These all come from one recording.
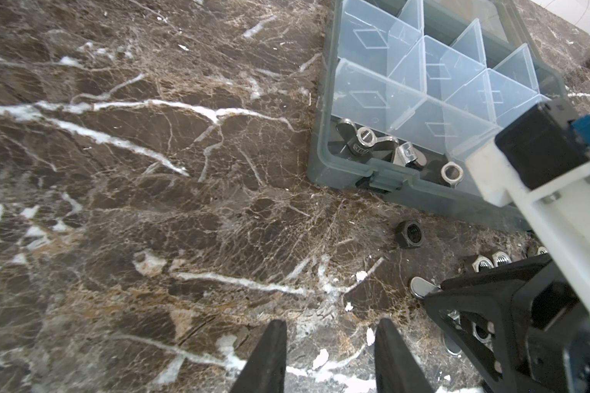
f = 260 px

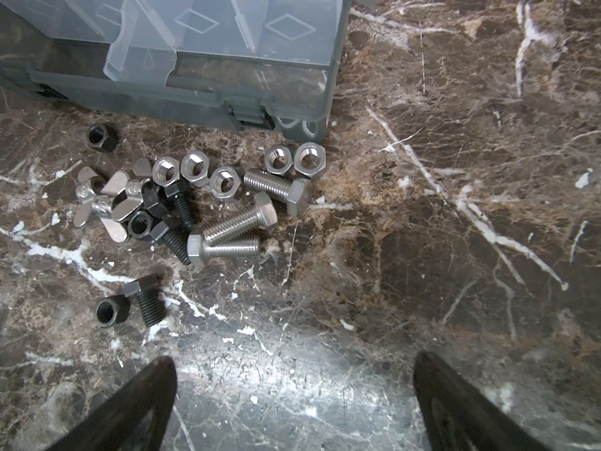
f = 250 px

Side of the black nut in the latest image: left.
